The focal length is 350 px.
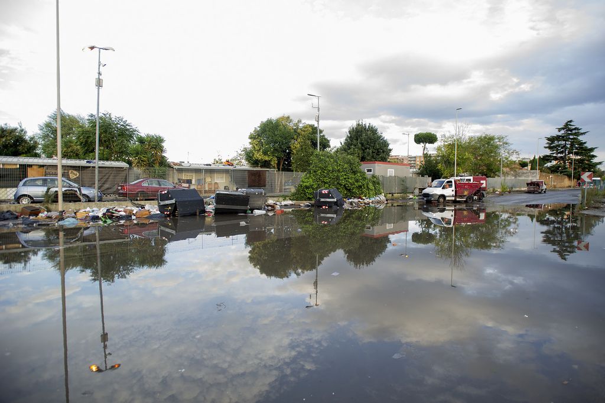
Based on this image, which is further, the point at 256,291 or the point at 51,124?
the point at 51,124

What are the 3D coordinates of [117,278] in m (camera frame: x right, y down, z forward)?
(-3.47, 1.44, 6.65)

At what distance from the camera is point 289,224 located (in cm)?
1480

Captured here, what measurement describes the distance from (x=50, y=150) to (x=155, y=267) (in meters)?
59.0

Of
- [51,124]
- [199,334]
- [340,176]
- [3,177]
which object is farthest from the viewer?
[51,124]

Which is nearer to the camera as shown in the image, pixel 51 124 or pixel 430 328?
pixel 430 328

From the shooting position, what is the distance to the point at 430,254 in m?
8.88

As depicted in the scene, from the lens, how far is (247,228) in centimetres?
1352

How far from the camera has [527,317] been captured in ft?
16.1

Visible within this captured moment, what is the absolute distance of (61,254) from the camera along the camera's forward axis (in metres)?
8.62

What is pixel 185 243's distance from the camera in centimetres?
1035

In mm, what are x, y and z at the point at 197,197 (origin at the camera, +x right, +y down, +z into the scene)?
(-5311, -223, 17844)

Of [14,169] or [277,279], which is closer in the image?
[277,279]

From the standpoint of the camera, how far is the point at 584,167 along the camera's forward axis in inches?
2955

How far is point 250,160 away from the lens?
58688mm

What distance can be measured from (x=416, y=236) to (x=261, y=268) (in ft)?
20.7

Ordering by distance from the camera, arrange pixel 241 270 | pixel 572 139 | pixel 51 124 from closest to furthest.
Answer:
1. pixel 241 270
2. pixel 51 124
3. pixel 572 139

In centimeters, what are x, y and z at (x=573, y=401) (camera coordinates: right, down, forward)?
(232, 172, 304)

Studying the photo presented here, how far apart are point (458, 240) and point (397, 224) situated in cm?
430

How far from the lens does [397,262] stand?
26.4 feet

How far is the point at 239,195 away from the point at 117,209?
5812 mm

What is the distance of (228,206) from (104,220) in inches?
221

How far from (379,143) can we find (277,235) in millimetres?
48530
